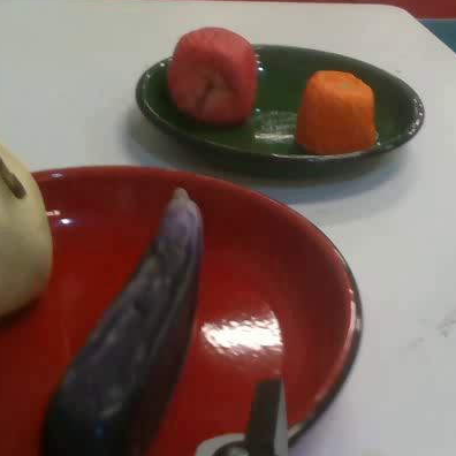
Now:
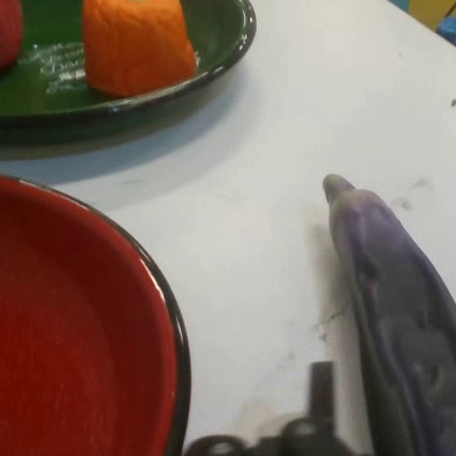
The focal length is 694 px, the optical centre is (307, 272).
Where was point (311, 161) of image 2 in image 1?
[451, 220]
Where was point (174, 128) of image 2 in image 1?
[352, 181]
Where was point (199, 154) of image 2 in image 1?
[369, 202]
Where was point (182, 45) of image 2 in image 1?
[369, 125]
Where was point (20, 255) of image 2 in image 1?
[251, 240]
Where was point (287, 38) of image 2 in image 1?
[443, 132]
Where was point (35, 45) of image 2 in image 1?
[257, 109]
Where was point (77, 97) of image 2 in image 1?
[286, 148]
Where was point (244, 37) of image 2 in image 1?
[414, 126]
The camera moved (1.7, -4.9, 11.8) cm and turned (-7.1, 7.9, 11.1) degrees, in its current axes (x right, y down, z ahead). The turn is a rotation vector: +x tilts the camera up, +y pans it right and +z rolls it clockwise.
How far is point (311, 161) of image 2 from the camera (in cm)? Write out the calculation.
In image 1: (451, 220)
Lens distortion: small
Without the rotation = (451, 220) rotated by (7.1, -7.9, -11.1) degrees = (335, 117)
Shift in y = 117 - 161 = -44 px
Pixels from centre = 117 - 272 = -155 px
Depth = (focal length × move down - pixels from centre × move ahead) / shift = (694 × (-4.9) - (-155) × 11.8) / (-44) = (-3400.6 - (-1829)) / (-44) = -1571.6 / (-44) = 35.7 cm
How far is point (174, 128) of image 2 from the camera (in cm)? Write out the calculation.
In image 1: (352, 181)
Lens distortion: small
Without the rotation = (352, 181) rotated by (7.1, -7.9, -11.1) degrees = (229, 94)
Shift in x = 229 - 174 = 55 px
Pixels from centre = 229 - 307 = -78 px
Depth = (focal length × move right - pixels from centre × move ahead) / shift = (694 × 1.7 - (-78) × 11.8) / 55 = (1179.8 - (-920.4)) / 55 = 2100.2 / 55 = 38.2 cm
